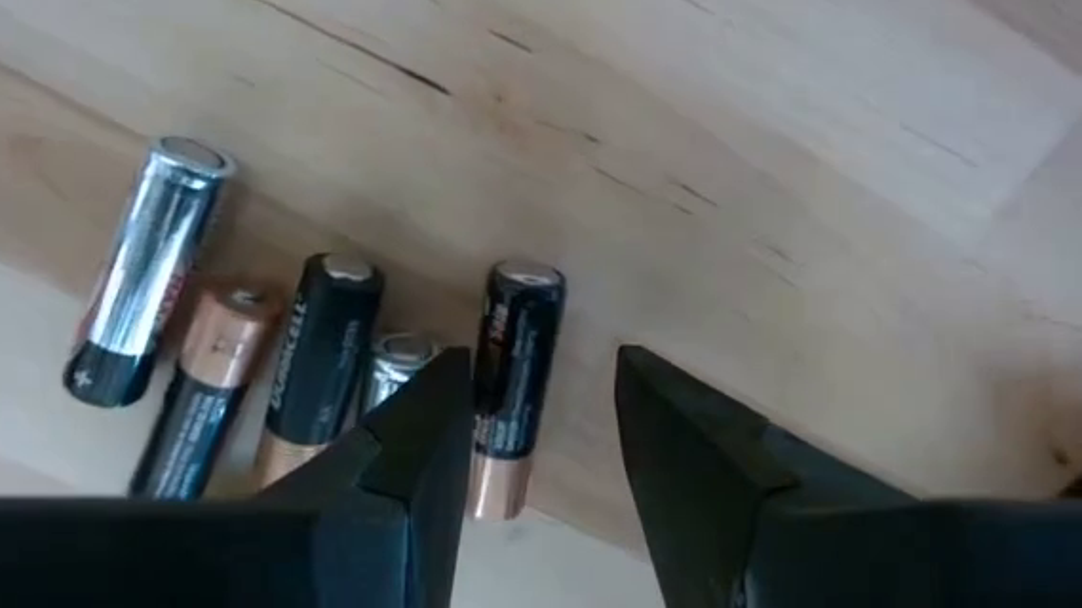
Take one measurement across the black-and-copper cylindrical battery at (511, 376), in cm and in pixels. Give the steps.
Actual size ≈ 4.9 cm
Edge pixels: (488, 520), (530, 263)
Apparent size = √((530 - 488)² + (520 - 263)²) = 260 px
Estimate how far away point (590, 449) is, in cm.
12.4
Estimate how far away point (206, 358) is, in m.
0.105
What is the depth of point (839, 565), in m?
0.048
